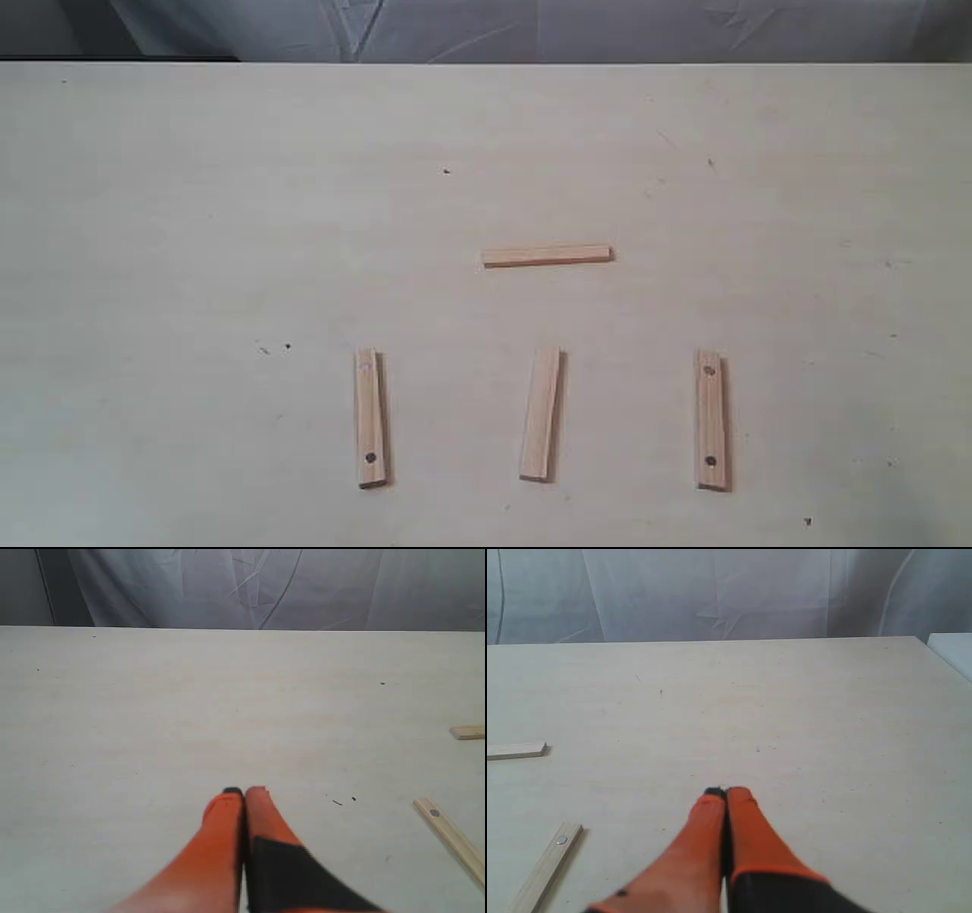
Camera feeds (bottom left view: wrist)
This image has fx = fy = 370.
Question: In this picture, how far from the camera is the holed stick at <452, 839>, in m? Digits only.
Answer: 0.319

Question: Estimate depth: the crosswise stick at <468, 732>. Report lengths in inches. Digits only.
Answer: 17.4

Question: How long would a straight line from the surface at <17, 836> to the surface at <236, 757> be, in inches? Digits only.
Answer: 8.0

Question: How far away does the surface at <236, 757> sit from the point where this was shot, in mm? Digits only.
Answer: 392

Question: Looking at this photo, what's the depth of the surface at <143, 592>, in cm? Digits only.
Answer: 81.6

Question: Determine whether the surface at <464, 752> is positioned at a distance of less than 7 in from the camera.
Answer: Nope

